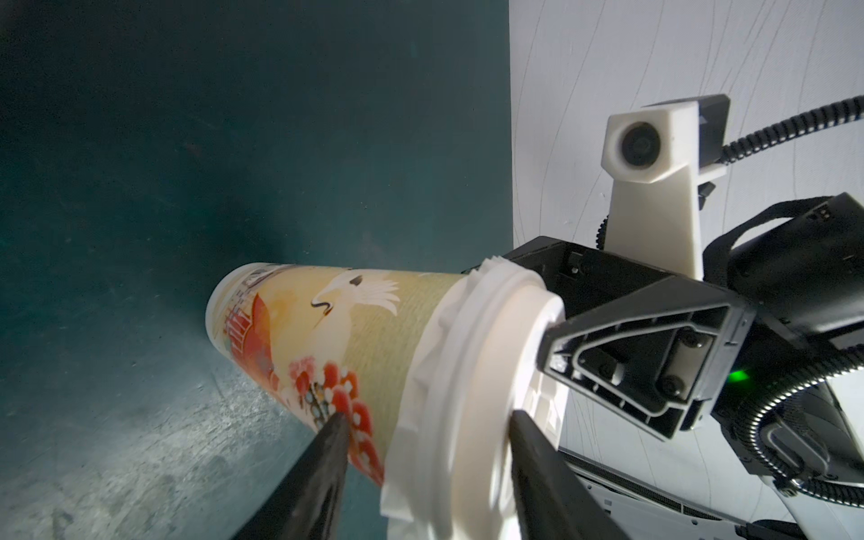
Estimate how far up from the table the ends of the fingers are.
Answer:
15.0 cm
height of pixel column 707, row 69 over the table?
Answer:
26.5 cm
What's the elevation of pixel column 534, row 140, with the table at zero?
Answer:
2.8 cm
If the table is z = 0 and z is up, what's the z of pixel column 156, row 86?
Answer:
0.0 cm
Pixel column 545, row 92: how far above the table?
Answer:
4.4 cm
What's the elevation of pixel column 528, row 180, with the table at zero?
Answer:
1.6 cm
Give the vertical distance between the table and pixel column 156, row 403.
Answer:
0.0 cm
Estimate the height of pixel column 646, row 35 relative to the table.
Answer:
18.7 cm
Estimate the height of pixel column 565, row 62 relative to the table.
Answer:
7.6 cm
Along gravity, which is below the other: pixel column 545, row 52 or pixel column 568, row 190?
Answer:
Pixel column 545, row 52
